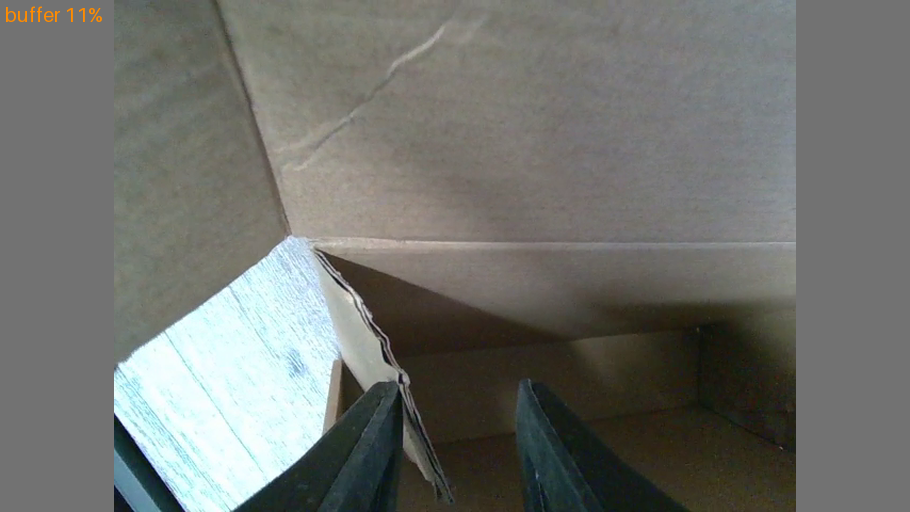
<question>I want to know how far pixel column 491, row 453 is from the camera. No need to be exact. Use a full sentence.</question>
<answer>Pixel column 491, row 453 has a depth from the camera of 0.22 m.</answer>
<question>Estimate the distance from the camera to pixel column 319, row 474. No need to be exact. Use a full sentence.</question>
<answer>In camera coordinates, pixel column 319, row 474 has a depth of 0.06 m.</answer>
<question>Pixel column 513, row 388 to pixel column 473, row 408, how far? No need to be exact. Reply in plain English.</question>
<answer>Straight-line distance, pixel column 513, row 388 to pixel column 473, row 408: 0.03 m.</answer>
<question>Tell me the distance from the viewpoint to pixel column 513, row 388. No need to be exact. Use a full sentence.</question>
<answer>The depth of pixel column 513, row 388 is 0.25 m.</answer>
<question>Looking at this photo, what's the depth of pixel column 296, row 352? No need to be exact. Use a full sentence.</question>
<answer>In camera coordinates, pixel column 296, row 352 has a depth of 0.24 m.</answer>
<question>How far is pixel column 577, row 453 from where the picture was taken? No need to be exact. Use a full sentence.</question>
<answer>Pixel column 577, row 453 sits 0.06 m from the camera.</answer>
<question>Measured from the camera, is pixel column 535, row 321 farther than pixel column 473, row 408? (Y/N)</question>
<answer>N</answer>
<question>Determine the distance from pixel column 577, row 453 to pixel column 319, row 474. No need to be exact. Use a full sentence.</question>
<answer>Going straight from pixel column 577, row 453 to pixel column 319, row 474 covers 0.04 m.</answer>
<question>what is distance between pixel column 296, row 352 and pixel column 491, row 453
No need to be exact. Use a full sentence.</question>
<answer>Measured point to point, pixel column 296, row 352 and pixel column 491, row 453 are 0.12 m apart.</answer>
